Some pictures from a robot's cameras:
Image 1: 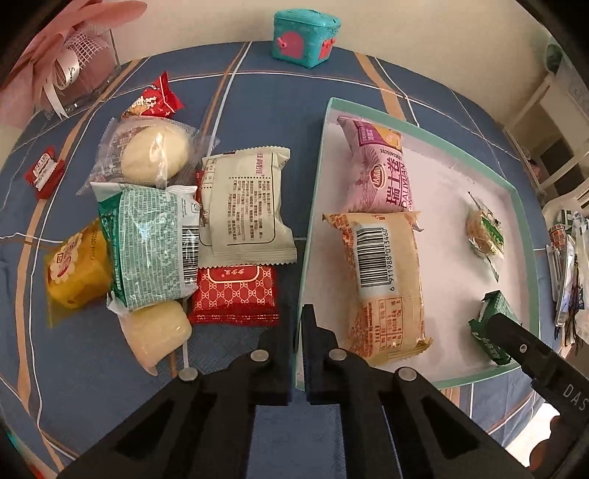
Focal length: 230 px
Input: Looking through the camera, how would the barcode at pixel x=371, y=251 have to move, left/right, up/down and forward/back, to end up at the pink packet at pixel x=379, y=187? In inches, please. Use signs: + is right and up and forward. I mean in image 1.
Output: +0.6, +1.7, +0.9
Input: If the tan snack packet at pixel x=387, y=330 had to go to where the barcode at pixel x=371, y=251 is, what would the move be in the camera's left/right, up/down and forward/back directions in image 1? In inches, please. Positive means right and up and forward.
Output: -0.3, +1.6, +0.4
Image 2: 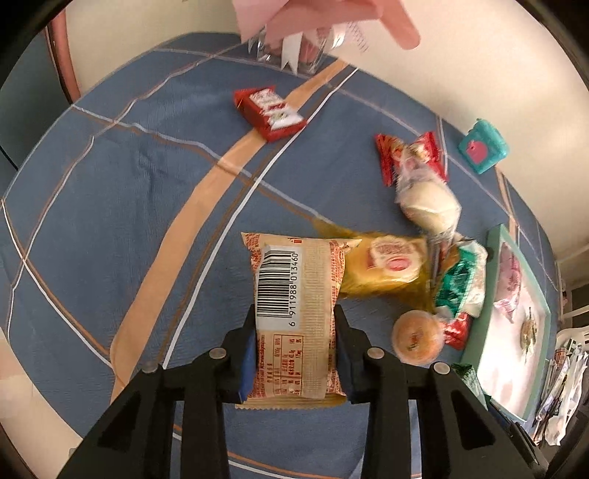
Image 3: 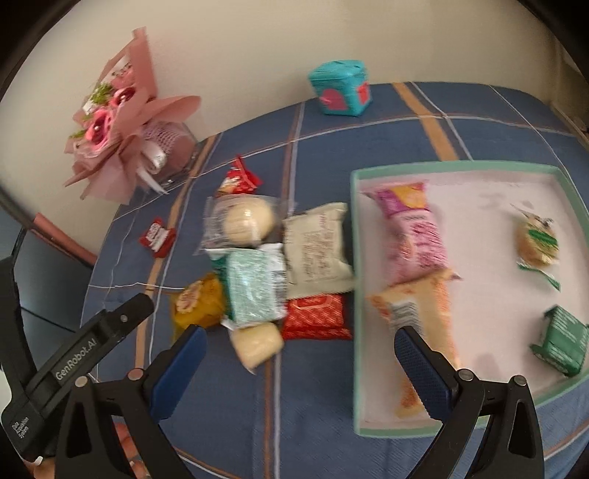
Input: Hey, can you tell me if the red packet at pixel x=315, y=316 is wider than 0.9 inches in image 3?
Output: Yep.
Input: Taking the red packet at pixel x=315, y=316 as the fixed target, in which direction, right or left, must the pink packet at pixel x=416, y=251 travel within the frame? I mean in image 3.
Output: left
